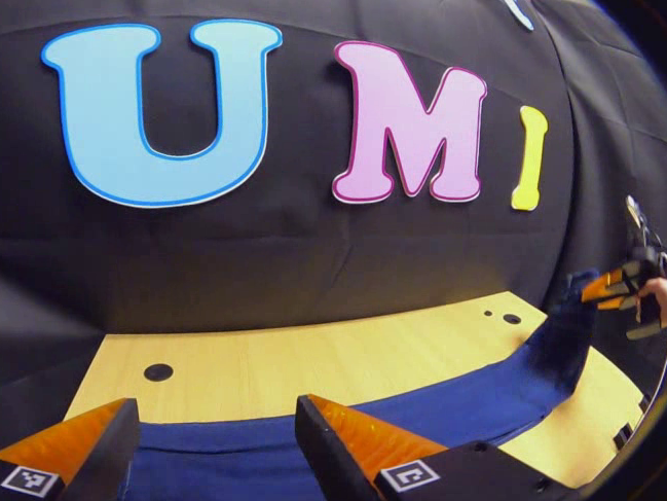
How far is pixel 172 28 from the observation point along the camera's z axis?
1.004 feet

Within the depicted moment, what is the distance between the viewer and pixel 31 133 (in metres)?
0.276

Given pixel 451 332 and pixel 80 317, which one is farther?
pixel 451 332

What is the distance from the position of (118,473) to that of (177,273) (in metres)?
0.445

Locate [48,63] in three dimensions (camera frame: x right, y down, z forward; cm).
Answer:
(-33.2, -29.3, 23.8)

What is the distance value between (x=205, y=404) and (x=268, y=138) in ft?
1.573

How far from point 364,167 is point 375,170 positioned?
22 mm

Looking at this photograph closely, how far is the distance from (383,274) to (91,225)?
53.2 cm

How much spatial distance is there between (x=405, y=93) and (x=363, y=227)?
0.886ft

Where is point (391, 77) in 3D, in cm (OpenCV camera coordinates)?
(11.7, -30.1, 45.6)

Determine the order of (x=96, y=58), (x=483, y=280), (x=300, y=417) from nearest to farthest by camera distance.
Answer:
(x=300, y=417) → (x=96, y=58) → (x=483, y=280)

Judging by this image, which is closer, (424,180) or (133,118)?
(133,118)

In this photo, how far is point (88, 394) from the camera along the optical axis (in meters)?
0.395

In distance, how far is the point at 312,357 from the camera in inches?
24.05

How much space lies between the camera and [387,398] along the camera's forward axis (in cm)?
52.7

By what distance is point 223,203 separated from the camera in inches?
17.58

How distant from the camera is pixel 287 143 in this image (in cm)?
44.3

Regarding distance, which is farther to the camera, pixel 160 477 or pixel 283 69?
pixel 283 69

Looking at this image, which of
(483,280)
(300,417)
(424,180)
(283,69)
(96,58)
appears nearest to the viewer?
(300,417)

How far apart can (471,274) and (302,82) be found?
0.617 m

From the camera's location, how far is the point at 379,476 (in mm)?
74

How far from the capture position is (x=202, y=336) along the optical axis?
23.68 inches

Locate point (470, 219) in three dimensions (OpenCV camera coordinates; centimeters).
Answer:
(30.7, -7.3, 67.8)
